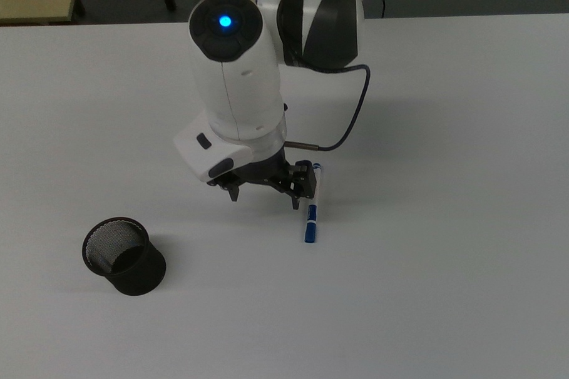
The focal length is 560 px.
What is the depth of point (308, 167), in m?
0.748
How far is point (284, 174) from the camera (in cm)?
74.1
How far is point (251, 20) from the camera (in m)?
0.525
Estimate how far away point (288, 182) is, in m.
0.773
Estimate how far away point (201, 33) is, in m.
0.519
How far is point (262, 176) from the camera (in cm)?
70.7
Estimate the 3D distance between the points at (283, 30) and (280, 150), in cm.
15.6
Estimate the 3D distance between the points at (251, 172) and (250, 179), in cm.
1.6
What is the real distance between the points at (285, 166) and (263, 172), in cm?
4.5
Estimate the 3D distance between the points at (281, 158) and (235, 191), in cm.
14.7
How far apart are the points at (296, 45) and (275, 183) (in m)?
0.210
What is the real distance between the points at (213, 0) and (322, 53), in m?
0.127
